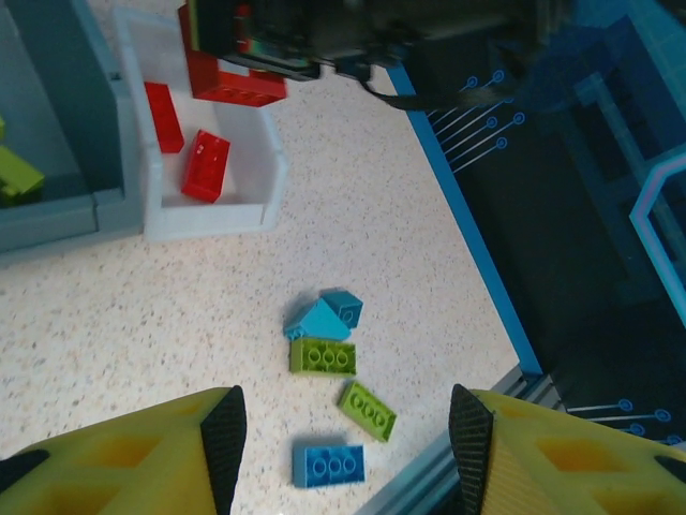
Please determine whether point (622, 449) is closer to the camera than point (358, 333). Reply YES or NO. YES
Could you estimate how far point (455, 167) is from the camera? 0.718 metres
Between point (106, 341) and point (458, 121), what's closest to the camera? point (106, 341)
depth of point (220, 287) 0.381 metres
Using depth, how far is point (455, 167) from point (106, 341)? 0.592 metres
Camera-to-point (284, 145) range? 0.491 metres
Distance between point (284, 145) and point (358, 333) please 0.234 metres
